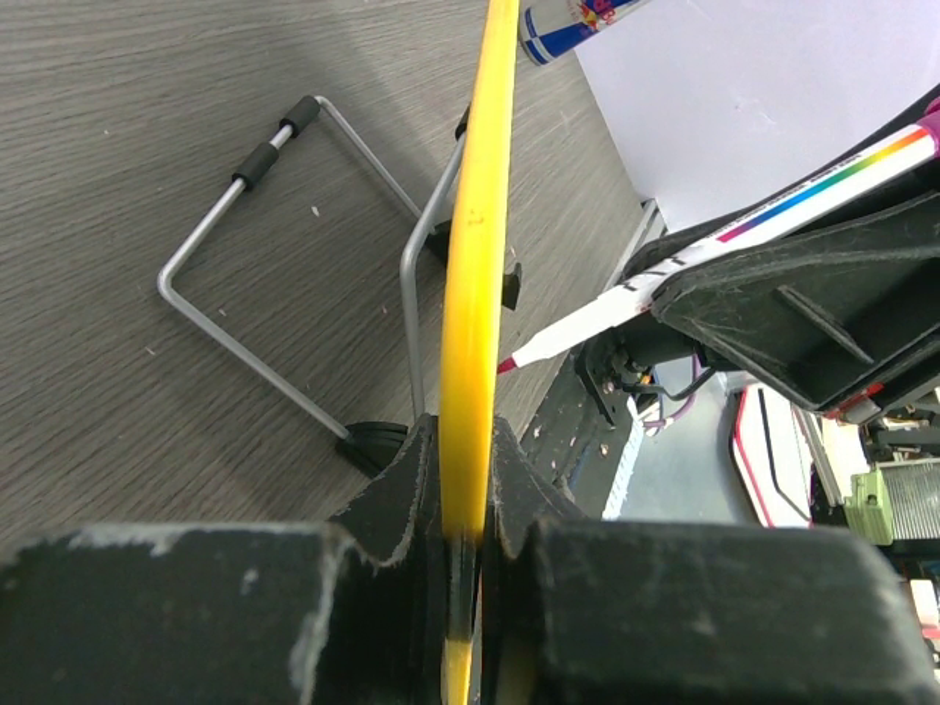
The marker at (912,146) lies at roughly 5.7 in from the camera.
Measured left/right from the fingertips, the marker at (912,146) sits 4.6 in to the right.
